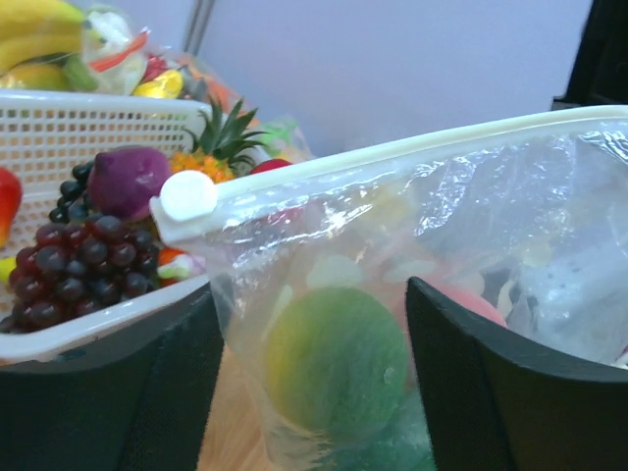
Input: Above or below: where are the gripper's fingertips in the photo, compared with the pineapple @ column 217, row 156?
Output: below
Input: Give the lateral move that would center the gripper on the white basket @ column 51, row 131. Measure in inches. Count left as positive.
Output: 10.8
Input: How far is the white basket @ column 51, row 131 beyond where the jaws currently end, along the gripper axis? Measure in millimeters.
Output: 252
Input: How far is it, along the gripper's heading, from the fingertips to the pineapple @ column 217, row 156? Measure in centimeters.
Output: 27.9
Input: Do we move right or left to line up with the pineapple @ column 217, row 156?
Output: left
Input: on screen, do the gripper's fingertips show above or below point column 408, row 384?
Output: above
